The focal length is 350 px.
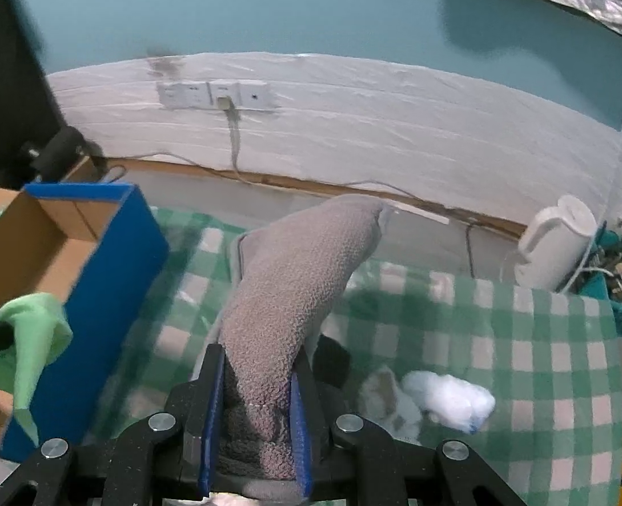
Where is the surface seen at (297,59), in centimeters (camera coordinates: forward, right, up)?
(72.8, -1.7, 44.6)

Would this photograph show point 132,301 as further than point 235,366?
Yes

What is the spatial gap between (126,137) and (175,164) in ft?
0.674

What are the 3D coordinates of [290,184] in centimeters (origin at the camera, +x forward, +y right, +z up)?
(103.0, -5.8, 20.1)

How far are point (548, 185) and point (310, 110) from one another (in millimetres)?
657

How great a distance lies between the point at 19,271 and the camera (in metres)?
0.378

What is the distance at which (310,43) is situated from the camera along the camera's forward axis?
68.7 centimetres

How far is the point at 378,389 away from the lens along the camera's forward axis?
0.301 m

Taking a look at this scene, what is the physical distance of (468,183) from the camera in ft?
2.832

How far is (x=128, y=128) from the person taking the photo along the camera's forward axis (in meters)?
1.003

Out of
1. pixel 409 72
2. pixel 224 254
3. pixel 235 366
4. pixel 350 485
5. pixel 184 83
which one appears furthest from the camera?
pixel 184 83

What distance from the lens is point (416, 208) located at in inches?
38.06

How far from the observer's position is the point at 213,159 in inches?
40.86

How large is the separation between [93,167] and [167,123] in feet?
1.245

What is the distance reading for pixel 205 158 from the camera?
1042mm

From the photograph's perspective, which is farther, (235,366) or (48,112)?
(48,112)

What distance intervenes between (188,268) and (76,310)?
0.493 feet

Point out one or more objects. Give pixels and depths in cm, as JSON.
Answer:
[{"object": "checked tablecloth", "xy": [498, 355], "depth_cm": 34.7}]
